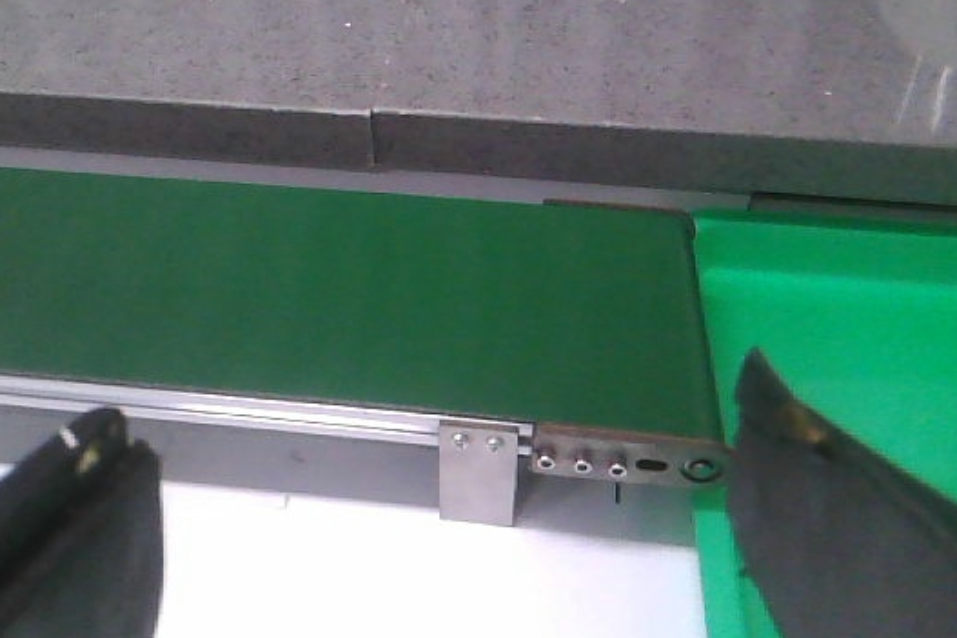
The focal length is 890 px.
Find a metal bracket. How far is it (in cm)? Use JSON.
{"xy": [482, 471], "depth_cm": 38.9}
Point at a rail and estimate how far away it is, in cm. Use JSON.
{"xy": [206, 415], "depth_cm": 39.2}
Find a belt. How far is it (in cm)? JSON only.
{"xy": [262, 286], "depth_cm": 43.8}
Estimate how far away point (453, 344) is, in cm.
40.7
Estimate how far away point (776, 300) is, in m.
0.52
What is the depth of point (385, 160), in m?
0.54
